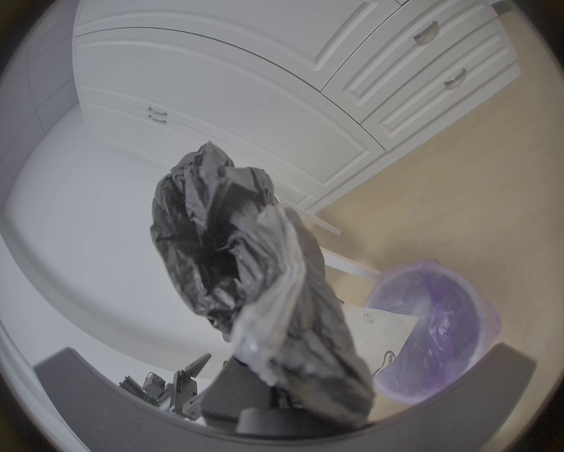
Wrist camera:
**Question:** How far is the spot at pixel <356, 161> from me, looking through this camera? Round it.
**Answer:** 0.64 m

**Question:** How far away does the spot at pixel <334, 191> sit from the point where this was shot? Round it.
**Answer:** 0.84 m

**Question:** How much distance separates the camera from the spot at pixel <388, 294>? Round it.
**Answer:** 0.26 m

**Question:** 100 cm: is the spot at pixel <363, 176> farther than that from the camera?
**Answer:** no

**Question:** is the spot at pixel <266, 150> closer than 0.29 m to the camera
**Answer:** no

